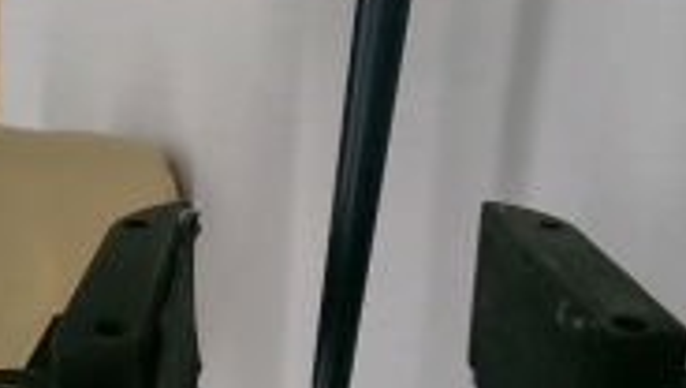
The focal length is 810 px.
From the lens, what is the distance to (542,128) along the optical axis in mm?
165

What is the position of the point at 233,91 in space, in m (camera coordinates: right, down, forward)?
(-0.033, -0.030, 0.245)

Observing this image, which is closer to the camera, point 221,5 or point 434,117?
point 434,117

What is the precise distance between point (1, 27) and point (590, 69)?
325 millimetres

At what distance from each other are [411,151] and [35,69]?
0.23m

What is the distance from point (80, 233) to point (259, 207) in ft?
0.17

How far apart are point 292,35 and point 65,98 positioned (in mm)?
152

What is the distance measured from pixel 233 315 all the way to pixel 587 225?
0.12 meters

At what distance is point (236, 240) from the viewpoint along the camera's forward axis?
0.786 feet

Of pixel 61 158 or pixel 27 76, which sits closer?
pixel 61 158

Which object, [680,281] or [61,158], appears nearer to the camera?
[680,281]

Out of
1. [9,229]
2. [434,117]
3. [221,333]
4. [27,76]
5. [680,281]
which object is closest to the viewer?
[680,281]

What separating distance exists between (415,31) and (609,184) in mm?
61

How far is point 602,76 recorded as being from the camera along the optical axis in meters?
0.15

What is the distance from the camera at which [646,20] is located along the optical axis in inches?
5.90

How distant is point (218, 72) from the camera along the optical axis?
25.1 centimetres

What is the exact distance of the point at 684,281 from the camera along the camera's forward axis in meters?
0.14

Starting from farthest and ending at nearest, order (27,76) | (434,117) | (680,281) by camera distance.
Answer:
(27,76)
(434,117)
(680,281)

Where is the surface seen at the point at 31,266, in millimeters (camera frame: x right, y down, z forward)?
(-86, 20, 217)

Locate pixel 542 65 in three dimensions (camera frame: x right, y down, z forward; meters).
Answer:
(0.039, -0.025, 0.165)

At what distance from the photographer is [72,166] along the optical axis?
228 millimetres

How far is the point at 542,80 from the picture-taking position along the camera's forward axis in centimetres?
16.5

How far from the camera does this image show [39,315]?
0.22 m
